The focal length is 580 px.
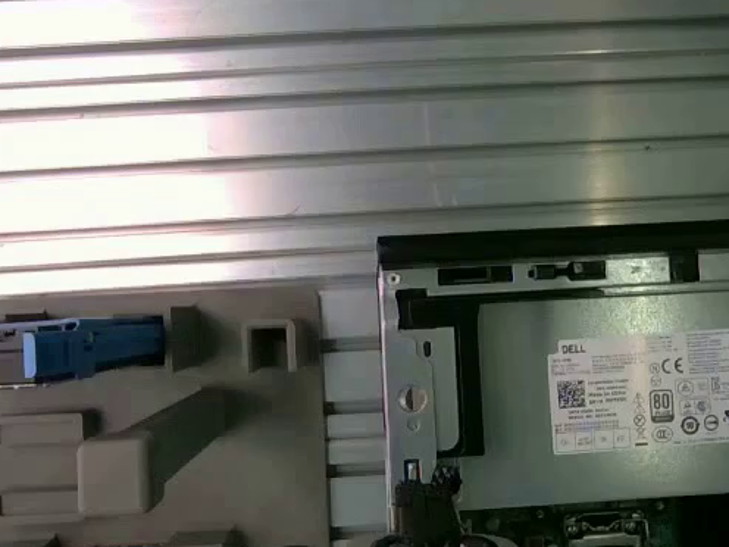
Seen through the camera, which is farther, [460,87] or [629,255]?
[460,87]

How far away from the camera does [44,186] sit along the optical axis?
38.4 cm

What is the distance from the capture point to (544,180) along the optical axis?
0.377 m

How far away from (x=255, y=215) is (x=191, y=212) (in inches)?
1.61

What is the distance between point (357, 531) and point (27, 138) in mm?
332

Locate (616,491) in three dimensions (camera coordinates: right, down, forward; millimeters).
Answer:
(95, 82, 213)

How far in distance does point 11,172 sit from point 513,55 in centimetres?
33.8

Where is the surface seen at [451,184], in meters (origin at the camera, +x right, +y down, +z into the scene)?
(0.057, -0.058, 0.378)

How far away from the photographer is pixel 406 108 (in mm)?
381

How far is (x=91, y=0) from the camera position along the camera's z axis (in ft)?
1.270

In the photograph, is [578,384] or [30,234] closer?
[578,384]

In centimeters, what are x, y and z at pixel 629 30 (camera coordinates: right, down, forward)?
(17.8, -16.3, 38.1)

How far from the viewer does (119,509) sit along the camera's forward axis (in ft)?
0.745

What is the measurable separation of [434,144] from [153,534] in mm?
304

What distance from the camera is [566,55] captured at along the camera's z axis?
381mm

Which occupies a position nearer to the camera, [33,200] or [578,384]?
[578,384]

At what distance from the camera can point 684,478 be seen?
0.693 ft

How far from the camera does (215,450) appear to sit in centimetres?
36.7

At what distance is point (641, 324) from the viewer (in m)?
0.212

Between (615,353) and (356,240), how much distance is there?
0.651 feet

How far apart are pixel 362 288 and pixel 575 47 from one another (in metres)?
0.214
